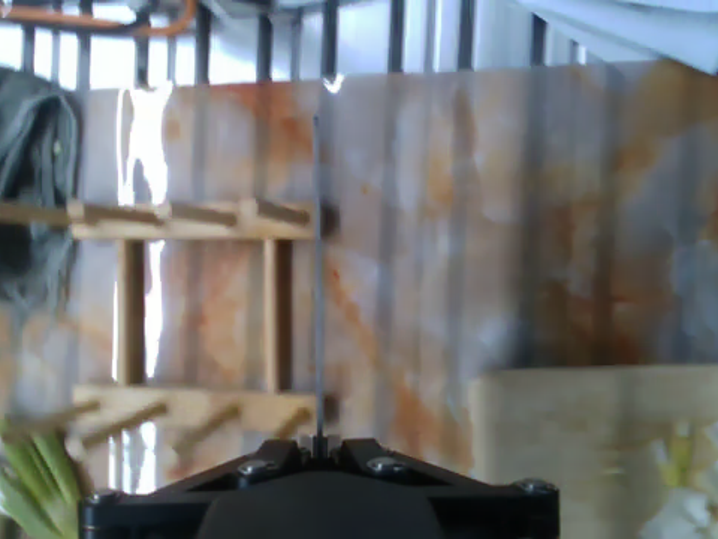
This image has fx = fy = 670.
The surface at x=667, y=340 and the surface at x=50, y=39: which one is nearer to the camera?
surface at x=667, y=340
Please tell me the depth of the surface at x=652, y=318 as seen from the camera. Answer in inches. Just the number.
14.7
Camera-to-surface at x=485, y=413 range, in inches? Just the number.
14.7
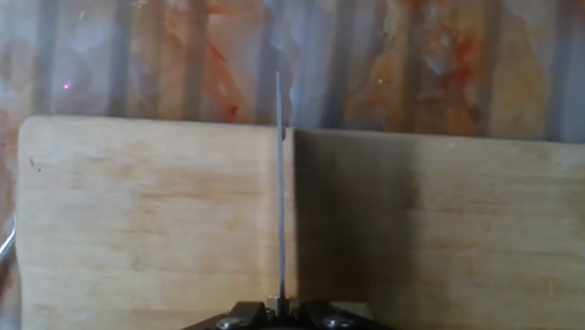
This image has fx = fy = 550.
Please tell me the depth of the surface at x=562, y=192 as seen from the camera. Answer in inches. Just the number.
11.4
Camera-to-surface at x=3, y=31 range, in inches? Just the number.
11.7
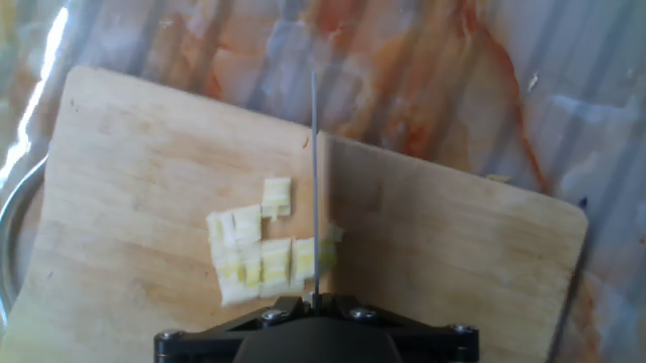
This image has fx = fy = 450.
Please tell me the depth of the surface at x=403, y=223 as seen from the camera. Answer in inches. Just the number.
11.2
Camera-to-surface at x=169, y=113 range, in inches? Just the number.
11.1
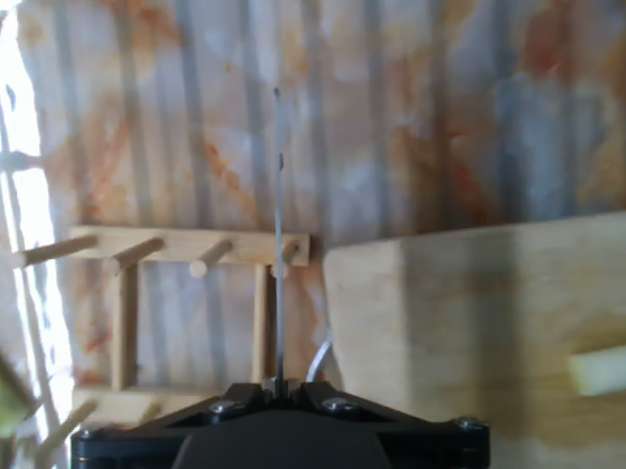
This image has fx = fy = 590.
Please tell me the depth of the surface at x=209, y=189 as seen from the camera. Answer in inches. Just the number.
15.3
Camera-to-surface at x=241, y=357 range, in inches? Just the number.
15.9
